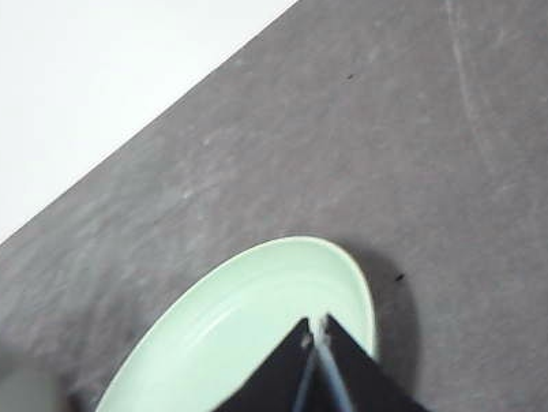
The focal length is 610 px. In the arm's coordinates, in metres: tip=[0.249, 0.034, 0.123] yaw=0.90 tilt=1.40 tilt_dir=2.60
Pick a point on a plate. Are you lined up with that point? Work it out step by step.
Plate: pixel (225, 360)
Going straight down, the gripper lands: below the image
Error right in the image ≈ -0.142 m
Error up in the image ≈ 0.148 m
Image right, in the arm's axes = (cos(yaw), sin(yaw)) = (cos(0.90), sin(0.90)) = (0.622, 0.783)
Image up, in the arm's axes = (-sin(yaw), cos(yaw)) = (-0.783, 0.622)
Move = error right × image right + error up × image up = -0.142 × (0.622, 0.783) + 0.148 × (-0.783, 0.622) = (-0.204, -0.019) m
Target = tip + move = (0.249, 0.034) + (-0.204, -0.019) = (0.045, 0.015) m
Length of the move = √((-0.204)² + (-0.019)²) = 0.205 m
Lined up (within 0.02 m)? 0.205 ≥ 0.02, so no
